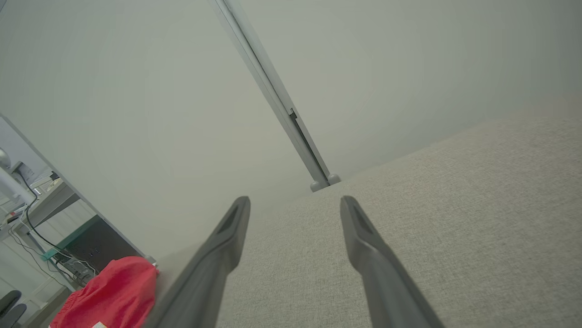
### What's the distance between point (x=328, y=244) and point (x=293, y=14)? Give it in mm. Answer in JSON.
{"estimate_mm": 598}

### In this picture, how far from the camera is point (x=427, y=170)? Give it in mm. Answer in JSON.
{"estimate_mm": 328}

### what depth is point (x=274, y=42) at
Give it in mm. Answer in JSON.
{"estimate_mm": 620}

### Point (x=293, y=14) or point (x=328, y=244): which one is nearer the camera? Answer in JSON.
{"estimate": "point (x=328, y=244)"}

